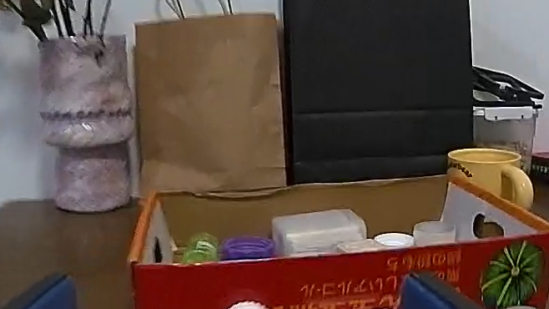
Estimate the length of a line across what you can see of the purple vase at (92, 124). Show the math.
Physical size: about 12.3 cm
Endpoints: (43, 126), (132, 123)
Size in pixels = sqrt((132 - 43)^2 + (126 - 123)^2) = 89 px
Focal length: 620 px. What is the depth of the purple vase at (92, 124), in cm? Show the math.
Depth = focal length * physical size / size in pixels = 620 * 12.3 / 89 = 85.7 cm
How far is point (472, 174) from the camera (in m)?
0.71
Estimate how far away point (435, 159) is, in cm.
82.3
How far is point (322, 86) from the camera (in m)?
0.82
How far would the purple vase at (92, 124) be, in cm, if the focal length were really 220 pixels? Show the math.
Depth = focal length * physical size / size in pixels = 220 * 12.3 / 89 = 30.4 cm
